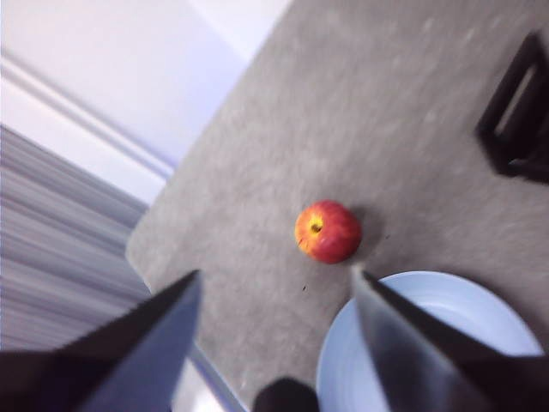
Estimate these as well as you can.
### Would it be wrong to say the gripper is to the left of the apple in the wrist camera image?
no

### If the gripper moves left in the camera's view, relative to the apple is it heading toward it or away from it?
away from it

